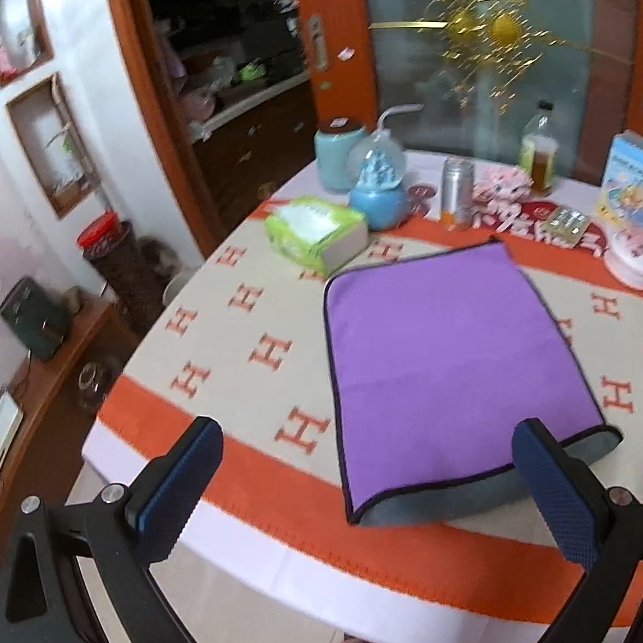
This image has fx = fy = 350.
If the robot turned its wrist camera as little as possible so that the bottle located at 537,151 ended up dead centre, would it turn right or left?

Right

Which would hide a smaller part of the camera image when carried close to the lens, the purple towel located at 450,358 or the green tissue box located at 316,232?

The green tissue box

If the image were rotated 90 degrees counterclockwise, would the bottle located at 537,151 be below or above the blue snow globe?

Above

